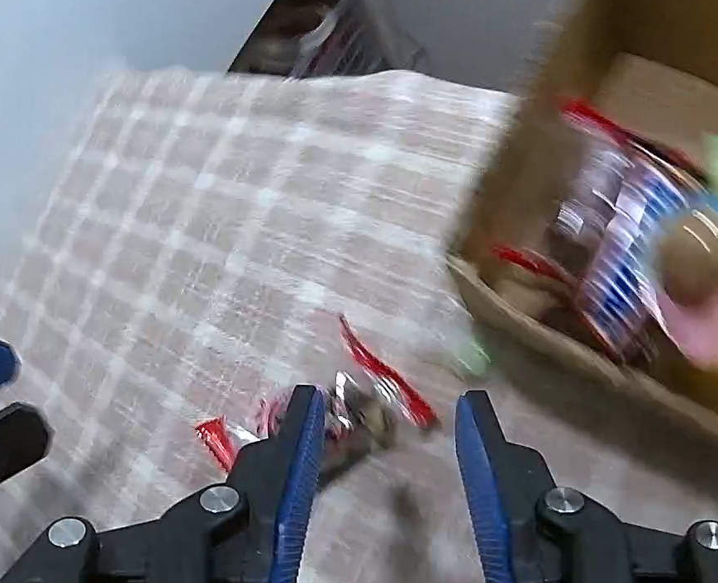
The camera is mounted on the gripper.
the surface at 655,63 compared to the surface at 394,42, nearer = The surface at 655,63.
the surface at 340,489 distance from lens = 20 cm.
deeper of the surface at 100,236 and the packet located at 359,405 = The surface at 100,236.
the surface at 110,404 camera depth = 25 cm.
